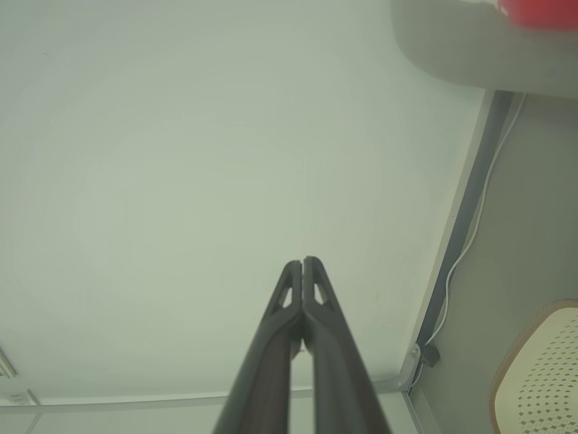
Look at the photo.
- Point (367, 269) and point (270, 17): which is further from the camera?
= point (367, 269)
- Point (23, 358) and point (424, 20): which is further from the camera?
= point (23, 358)
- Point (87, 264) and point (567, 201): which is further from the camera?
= point (87, 264)
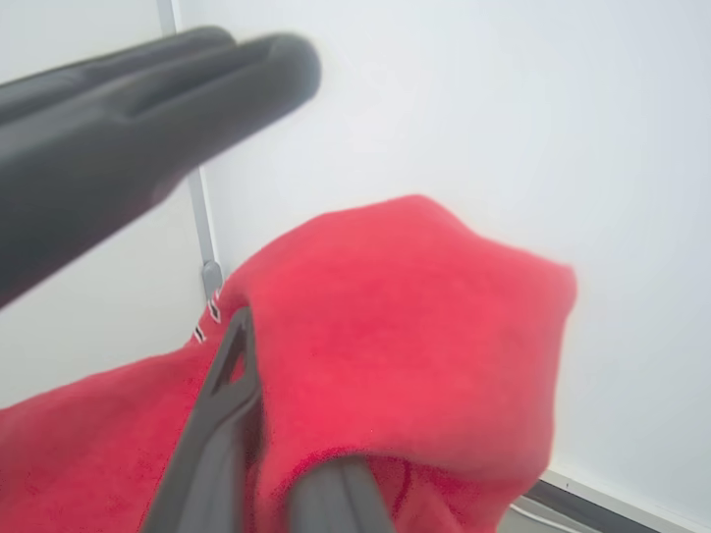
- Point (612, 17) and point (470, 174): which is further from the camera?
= point (470, 174)
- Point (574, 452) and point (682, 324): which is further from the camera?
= point (574, 452)
